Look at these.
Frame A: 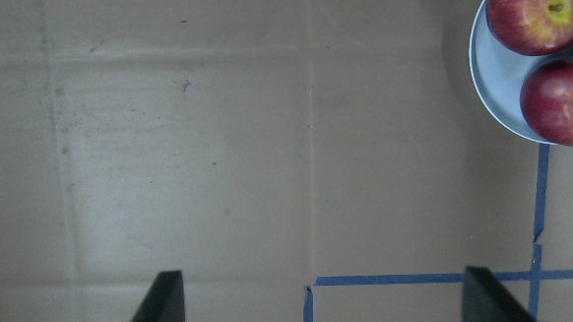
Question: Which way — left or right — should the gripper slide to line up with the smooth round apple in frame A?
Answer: right

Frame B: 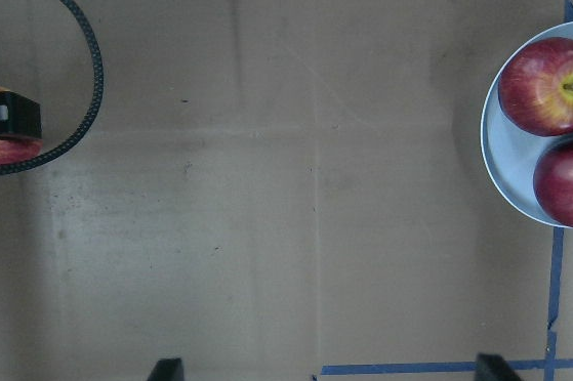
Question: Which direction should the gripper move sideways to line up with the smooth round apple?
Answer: right

